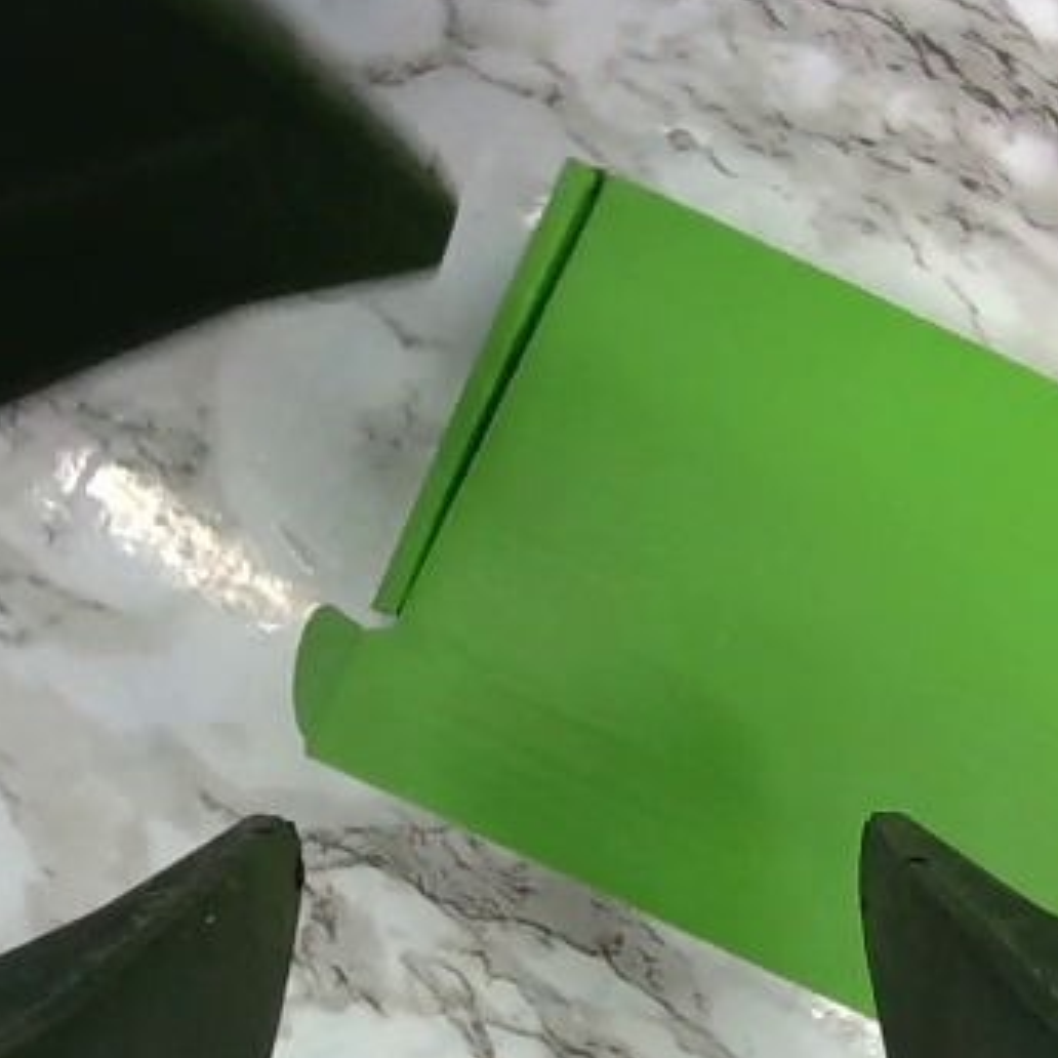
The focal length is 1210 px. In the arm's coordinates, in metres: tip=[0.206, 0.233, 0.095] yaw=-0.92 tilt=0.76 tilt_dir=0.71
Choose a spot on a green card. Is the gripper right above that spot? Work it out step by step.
Green card: at (761, 567)
Spot straight below the gripper: (601, 768)
Gap right in the picture ≈ 0.026 m
Gap up in the picture ≈ 0.033 m
Picture right, in the arm's axes = (cos(yaw), sin(yaw)) = (cos(-0.92), sin(-0.92)) = (0.606, -0.796)
Picture up, in the arm's axes = (-sin(yaw), cos(yaw)) = (0.796, 0.606)
Move = gap right × picture right + gap up × picture up = 0.026 × (0.606, -0.796) + 0.033 × (0.796, 0.606) = (0.042, -0.001) m
New position = tip + move = (0.206, 0.233) + (0.042, -0.001) = (0.248, 0.232) m
Length of the move = √(0.042² + (-0.001)²) = 0.042 m
Lined up (within 0.02 m)? 0.042 ≥ 0.02, so no
